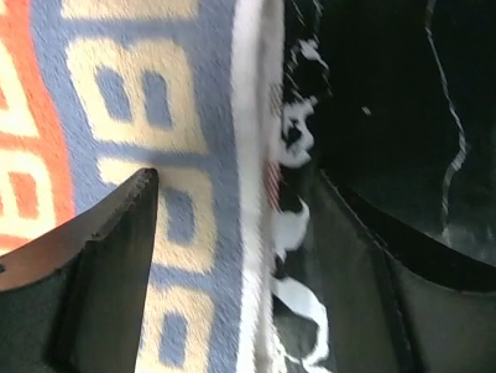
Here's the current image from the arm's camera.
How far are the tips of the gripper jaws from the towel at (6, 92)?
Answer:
About 3.0 inches.
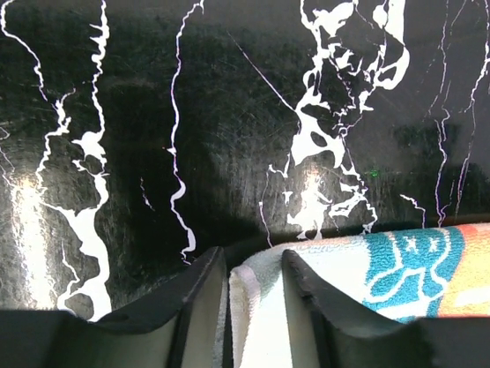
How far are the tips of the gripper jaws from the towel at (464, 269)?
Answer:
About 4.9 inches.
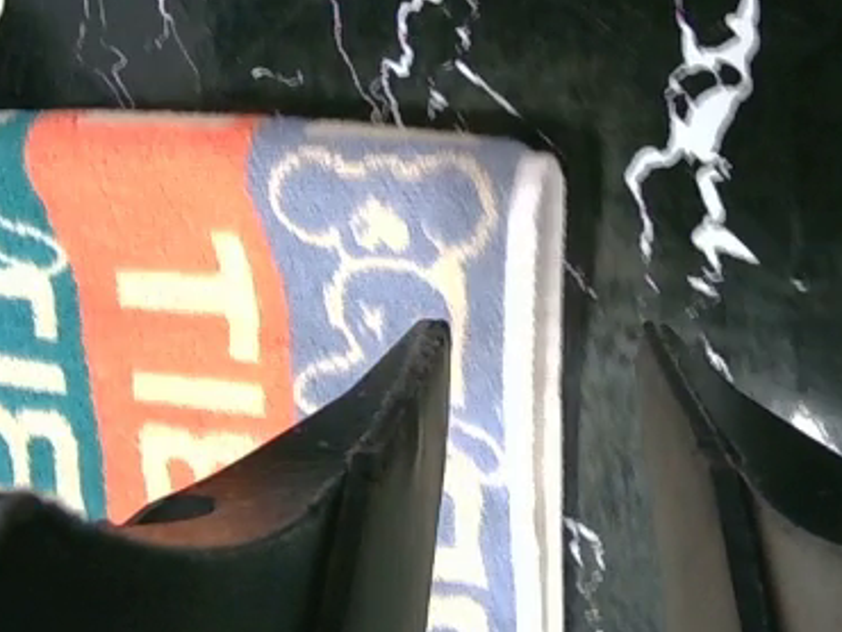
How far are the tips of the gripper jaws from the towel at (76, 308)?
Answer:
About 5.9 inches.
